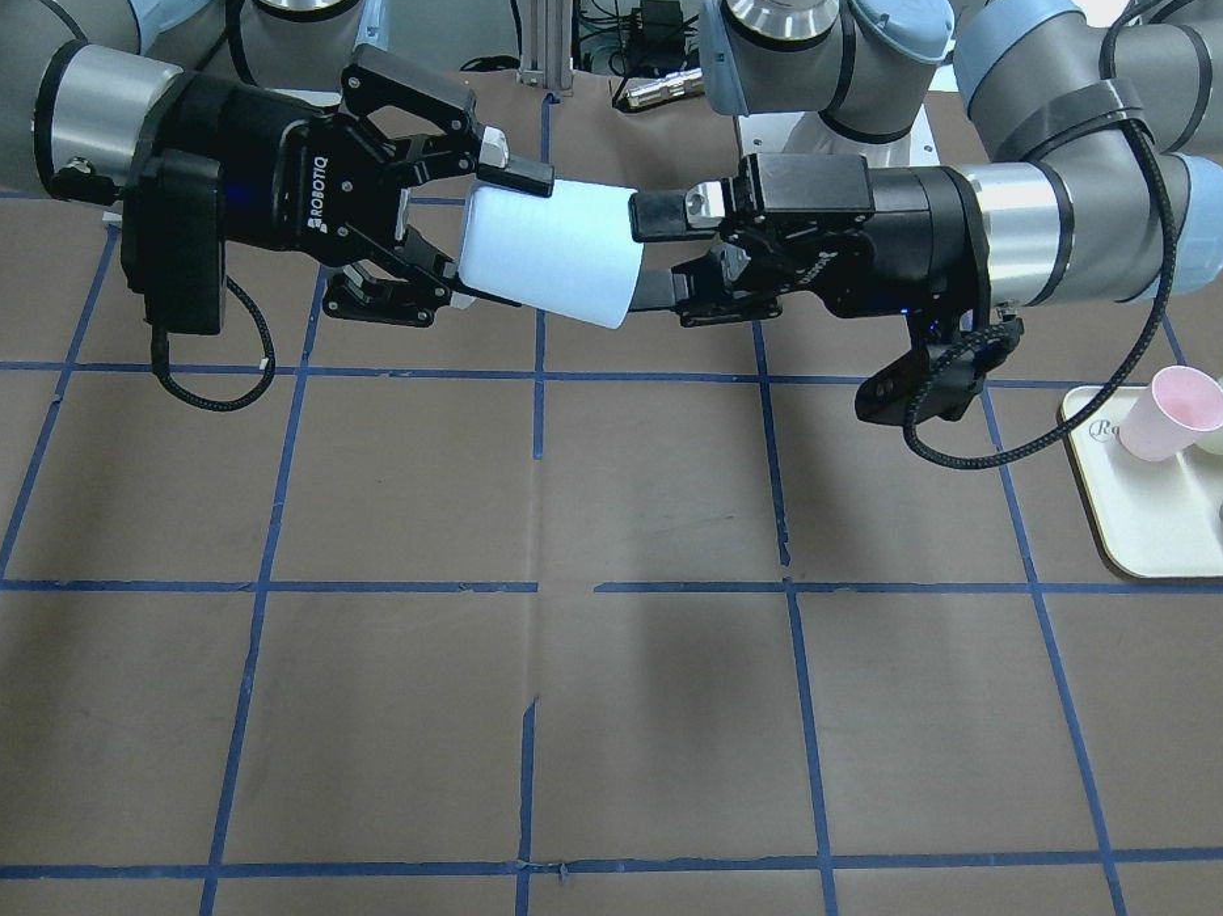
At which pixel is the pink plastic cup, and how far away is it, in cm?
(1180, 402), 92.9 cm
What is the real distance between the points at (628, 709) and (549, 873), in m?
0.146
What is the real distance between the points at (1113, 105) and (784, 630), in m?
0.509
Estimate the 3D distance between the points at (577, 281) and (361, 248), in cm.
11.2
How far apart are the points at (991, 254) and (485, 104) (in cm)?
87.7
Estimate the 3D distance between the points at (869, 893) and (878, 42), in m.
0.798
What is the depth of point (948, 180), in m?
0.457
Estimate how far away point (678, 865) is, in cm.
73.9
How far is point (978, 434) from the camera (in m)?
0.961
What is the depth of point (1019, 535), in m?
0.900
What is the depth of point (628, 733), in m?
0.792
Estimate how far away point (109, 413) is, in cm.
92.6
